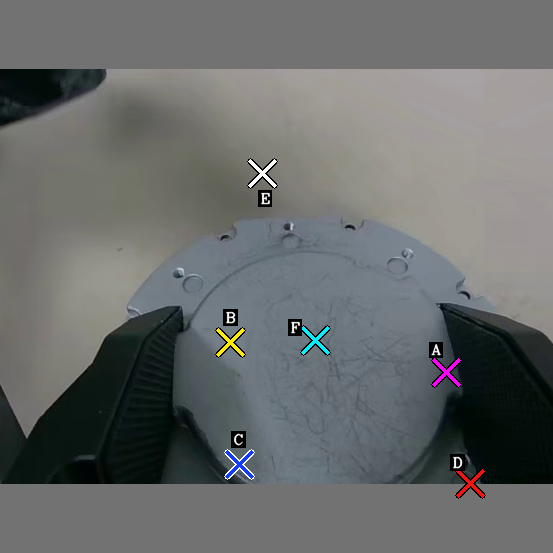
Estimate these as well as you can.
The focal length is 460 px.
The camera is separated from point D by 8 centimetres.
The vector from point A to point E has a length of 12 centimetres.
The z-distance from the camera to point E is 18 centimetres.
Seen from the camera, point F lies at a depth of 9 centimetres.
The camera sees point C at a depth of 8 centimetres.
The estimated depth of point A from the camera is 9 centimetres.
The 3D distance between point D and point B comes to 5 centimetres.
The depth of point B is 9 centimetres.
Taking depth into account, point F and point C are 3 centimetres apart.
